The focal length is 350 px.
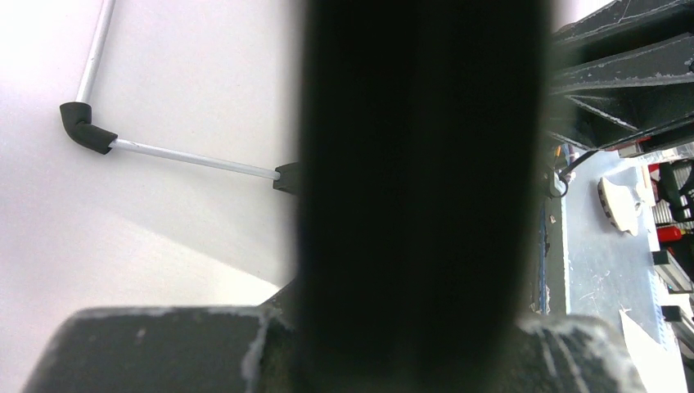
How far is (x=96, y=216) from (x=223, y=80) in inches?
4.10

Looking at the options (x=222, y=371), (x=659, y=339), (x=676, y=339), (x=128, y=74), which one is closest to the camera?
(x=222, y=371)

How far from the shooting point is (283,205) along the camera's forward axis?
216mm

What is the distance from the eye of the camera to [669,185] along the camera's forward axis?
3.39 m

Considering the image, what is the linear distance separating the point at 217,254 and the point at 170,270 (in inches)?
0.92

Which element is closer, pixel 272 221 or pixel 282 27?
pixel 272 221

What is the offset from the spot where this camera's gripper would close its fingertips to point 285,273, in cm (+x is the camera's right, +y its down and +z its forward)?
(-3.7, 2.6, 5.6)

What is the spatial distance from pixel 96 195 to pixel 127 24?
0.315 feet

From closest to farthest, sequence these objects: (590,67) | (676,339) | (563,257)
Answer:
1. (590,67)
2. (563,257)
3. (676,339)

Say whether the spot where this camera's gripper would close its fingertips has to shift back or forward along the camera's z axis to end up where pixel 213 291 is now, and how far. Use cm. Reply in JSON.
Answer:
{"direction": "forward", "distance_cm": 2.9}

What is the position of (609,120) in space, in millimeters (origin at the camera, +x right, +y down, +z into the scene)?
(129, -39, 175)

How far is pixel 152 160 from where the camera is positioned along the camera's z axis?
178mm

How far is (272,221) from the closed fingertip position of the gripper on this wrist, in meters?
0.07

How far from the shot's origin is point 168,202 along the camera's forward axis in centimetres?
17.7

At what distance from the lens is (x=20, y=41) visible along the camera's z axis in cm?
15.7

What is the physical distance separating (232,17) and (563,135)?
0.693ft

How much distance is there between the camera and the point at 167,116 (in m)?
0.19

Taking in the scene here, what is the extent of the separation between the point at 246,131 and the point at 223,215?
2.16 inches

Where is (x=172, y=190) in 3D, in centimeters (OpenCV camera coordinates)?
(-9.2, -0.4, 18.0)

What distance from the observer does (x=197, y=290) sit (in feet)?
0.57

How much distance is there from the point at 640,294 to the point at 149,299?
0.71 m

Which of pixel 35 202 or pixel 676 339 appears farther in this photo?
pixel 676 339

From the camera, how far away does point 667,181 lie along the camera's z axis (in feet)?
11.19

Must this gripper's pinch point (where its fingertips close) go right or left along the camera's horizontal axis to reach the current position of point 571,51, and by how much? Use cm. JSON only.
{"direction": "right", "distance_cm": 9.8}

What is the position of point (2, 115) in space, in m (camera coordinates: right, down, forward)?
(-0.146, -0.034, 0.146)

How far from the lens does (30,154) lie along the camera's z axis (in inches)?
5.85

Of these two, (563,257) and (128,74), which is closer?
(128,74)
